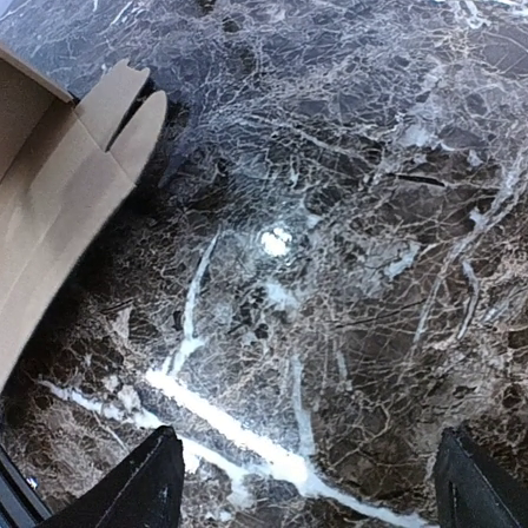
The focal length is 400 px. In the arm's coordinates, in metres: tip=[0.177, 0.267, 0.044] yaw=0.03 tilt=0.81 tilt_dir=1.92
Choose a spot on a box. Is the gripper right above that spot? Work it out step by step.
Box: pixel (20, 195)
Where the gripper would land: (345, 431)
Offset right in the picture ≈ -0.210 m
Offset up in the picture ≈ 0.120 m
Picture right, in the arm's axes = (cos(yaw), sin(yaw)) = (cos(0.03), sin(0.03)) = (1.000, 0.030)
Picture up, in the arm's axes = (-sin(yaw), cos(yaw)) = (-0.030, 1.000)
Move = offset right * picture right + offset up * picture up = -0.210 * (1.000, 0.030) + 0.120 * (-0.030, 1.000) = (-0.214, 0.114) m
Goal = tip + move = (0.177, 0.267) + (-0.214, 0.114) = (-0.037, 0.381) m
Length of the move = sqrt((-0.214)^2 + 0.114^2) = 0.242 m
Lined up (within 0.02 m)? 0.242 >= 0.02, so no
